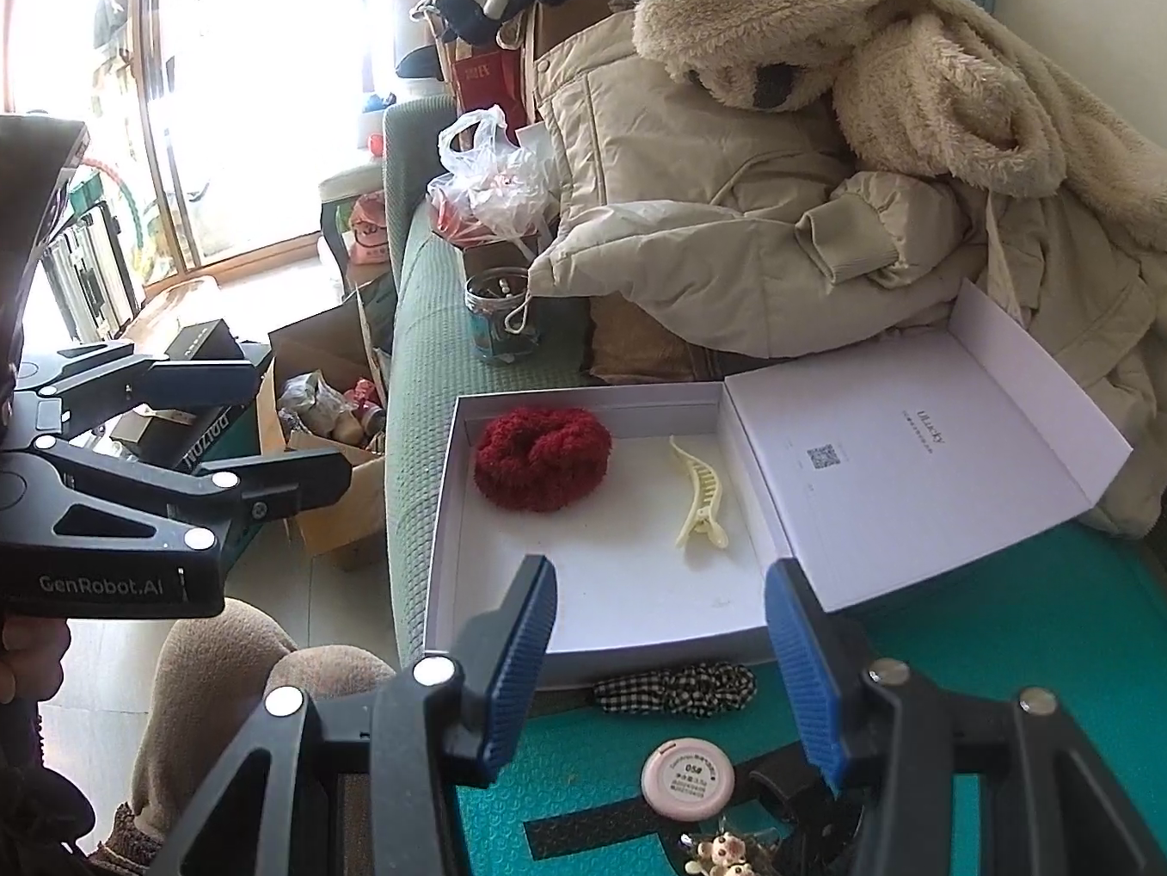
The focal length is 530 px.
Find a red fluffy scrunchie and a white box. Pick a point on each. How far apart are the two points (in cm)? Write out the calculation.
Red fluffy scrunchie: pixel (540, 460), depth ~ 38.3 cm
White box: pixel (893, 460), depth ~ 34.6 cm
Gap across the image ~ 25.2 cm
Depth gap = 38.3 - 34.6 = 3.7 cm
Distance = sqrt(gap across the image**2 + depth gap**2) = sqrt(25.2**2 + 3.7**2) = 25.5 cm
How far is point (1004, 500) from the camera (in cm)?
30.4
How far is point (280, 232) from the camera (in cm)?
172.9
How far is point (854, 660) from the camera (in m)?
0.080
